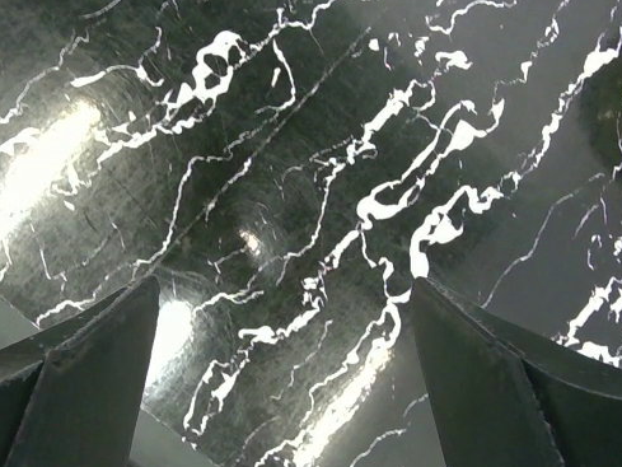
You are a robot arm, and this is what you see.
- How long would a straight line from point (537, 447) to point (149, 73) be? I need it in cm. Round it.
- 27 cm
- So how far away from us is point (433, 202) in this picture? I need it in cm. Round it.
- 32 cm
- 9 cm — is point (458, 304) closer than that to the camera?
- no
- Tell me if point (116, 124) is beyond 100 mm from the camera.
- yes
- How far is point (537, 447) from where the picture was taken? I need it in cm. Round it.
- 8 cm
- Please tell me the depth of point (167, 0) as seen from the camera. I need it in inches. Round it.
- 11 in
